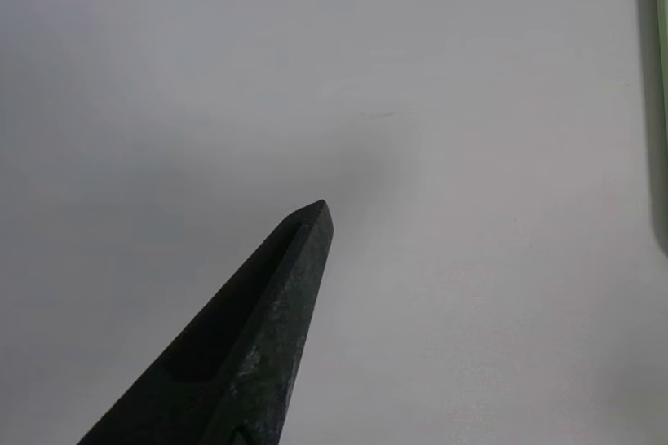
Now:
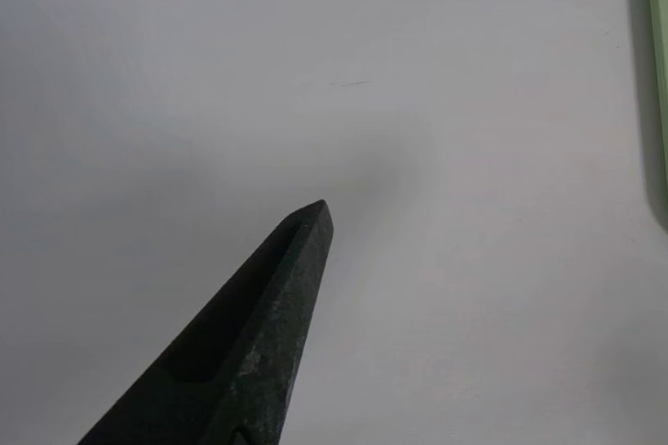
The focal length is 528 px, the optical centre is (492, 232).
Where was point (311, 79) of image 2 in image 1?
[346, 108]
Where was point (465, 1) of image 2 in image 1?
[489, 40]
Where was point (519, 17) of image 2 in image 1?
[539, 56]
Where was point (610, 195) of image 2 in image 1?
[618, 223]
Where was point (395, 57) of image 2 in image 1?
[424, 90]
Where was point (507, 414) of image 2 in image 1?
[516, 426]
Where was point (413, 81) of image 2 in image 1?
[439, 112]
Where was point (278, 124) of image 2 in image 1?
[314, 148]
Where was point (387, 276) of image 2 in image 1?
[409, 292]
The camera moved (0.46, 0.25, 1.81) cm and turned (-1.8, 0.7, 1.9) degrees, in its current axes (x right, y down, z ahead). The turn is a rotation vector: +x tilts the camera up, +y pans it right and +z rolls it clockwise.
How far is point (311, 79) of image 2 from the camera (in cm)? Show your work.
In image 1: (346, 108)
Lens distortion: small
Without the rotation = (346, 108) rotated by (1.8, -0.7, -1.9) degrees = (334, 95)
Parallax in x = 334 - 311 = 23 px
Pixels from centre = 334 - 492 = -158 px
Depth = (focal length * move right - pixels from centre * move ahead) / parallax = (528 * 0.46 - (-158) * 1.81) / 23 = (242.88 - (-285.98)) / 23 = 528.86 / 23 = 23.0 cm
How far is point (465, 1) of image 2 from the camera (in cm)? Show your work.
In image 1: (489, 40)
Lens distortion: small
Without the rotation = (489, 40) rotated by (1.8, -0.7, -1.9) degrees = (476, 21)
Parallax in y = 21 - 1 = 20 px
Pixels from centre = 21 - 232 = -211 px
Depth = (focal length * move down - pixels from centre * move ahead) / parallax = (528 * 0.25 - (-211) * 1.81) / 20 = (132 - (-381.91)) / 20 = 513.91 / 20 = 25.7 cm
